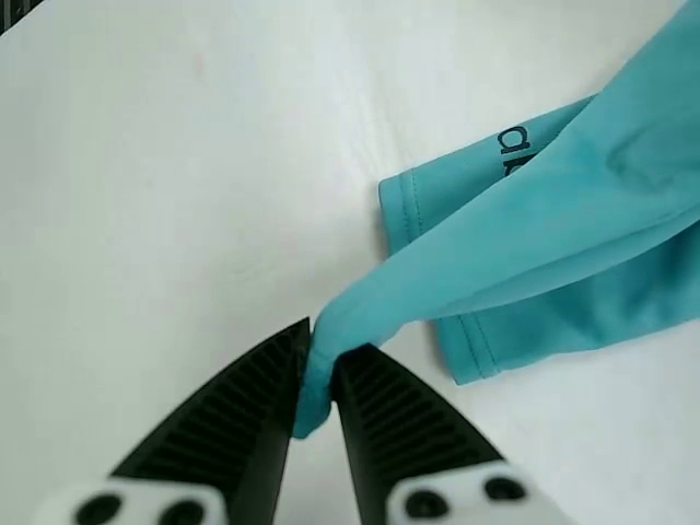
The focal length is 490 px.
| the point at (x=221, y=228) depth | 31 centimetres |
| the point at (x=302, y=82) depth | 30 centimetres |
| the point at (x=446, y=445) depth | 9 centimetres |
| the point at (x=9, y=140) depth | 44 centimetres |
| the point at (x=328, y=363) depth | 12 centimetres |
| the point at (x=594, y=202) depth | 17 centimetres |
